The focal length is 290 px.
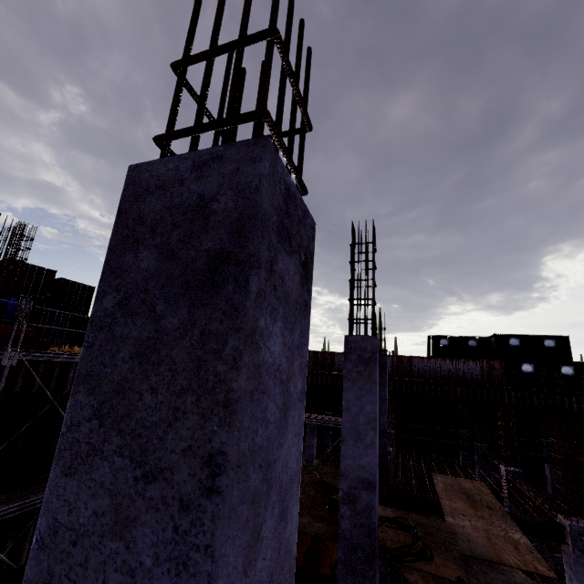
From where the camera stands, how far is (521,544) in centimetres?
653

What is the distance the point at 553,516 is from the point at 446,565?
5.62 m

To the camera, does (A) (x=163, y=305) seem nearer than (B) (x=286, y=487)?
Yes

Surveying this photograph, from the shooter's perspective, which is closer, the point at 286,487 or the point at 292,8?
the point at 286,487

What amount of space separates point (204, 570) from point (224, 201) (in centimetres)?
96

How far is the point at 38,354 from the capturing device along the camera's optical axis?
834cm

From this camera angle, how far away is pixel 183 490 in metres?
0.73

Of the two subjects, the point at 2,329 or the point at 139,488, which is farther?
the point at 2,329

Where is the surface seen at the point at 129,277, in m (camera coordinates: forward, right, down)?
(0.99, -0.55, -0.05)

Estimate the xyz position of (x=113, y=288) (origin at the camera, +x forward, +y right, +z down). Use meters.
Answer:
(1.00, -0.61, -0.01)

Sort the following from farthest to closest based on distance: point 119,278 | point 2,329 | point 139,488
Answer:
point 2,329, point 119,278, point 139,488

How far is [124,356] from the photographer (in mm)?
903

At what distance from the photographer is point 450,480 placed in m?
10.4

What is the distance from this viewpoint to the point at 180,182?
1.03 metres

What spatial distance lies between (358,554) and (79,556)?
18.0ft

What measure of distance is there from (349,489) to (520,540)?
5.15m

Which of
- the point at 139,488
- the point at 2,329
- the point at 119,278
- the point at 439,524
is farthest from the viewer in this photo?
the point at 2,329

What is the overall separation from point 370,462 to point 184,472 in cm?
513

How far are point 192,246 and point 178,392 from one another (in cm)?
44

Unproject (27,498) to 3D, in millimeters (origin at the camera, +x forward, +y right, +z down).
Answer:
(8234, -7450, 5828)

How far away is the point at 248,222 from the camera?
881 mm

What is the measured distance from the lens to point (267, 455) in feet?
2.97

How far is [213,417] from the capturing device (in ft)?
2.47
